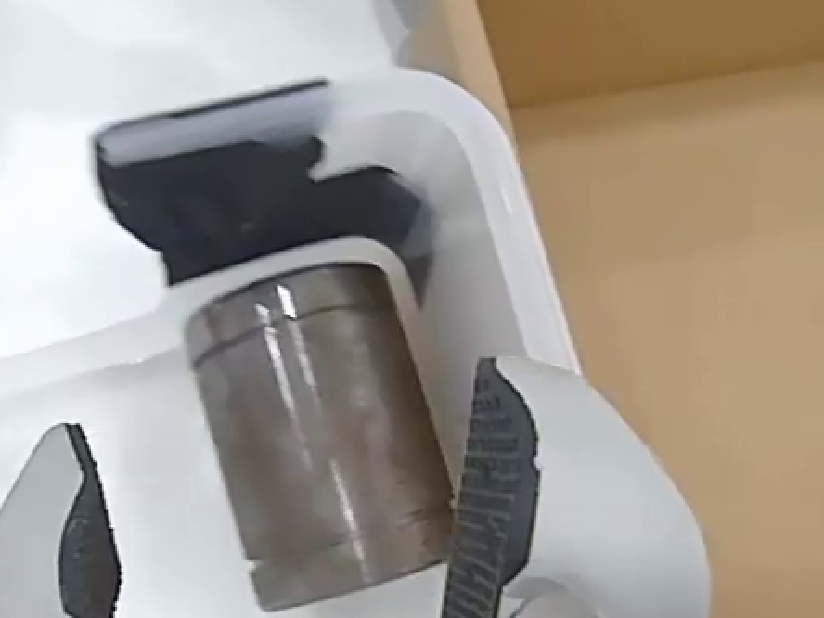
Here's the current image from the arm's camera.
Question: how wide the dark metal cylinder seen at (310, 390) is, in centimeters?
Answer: About 4.6 centimeters across.

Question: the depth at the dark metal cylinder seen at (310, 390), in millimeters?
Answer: It's about 189 millimeters away.

